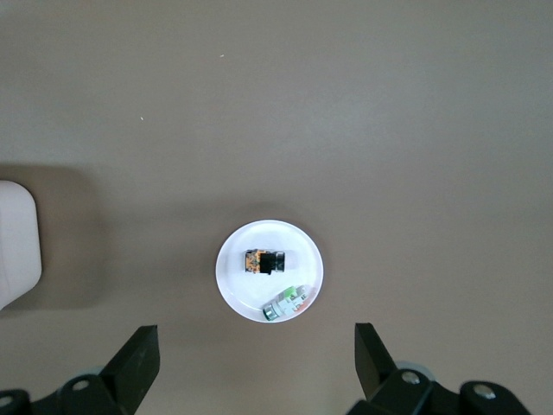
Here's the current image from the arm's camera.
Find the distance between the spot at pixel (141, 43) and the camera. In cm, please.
53.8 cm

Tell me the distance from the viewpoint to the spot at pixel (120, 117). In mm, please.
555 mm

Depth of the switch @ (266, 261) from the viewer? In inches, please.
22.0 in

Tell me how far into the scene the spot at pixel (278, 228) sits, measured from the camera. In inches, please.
22.8 in

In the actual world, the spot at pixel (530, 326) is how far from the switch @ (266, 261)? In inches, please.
19.9 in

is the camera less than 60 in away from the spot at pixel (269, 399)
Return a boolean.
true

